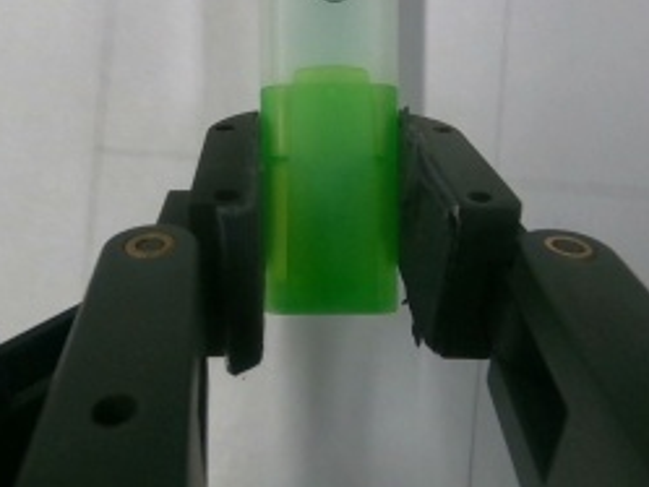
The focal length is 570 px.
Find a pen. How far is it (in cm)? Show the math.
Location: (329, 165)
Endpoints: (261, 109), (397, 109)
Size in pixels = 397 - 261 = 136 px
Physical size ≈ 2.1 cm
Distance = focal length × physical size / size in pixels = 570 × 2.1 / 136 = 8.8 cm
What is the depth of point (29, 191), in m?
0.142
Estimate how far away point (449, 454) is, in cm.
12.8
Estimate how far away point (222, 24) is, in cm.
13.5
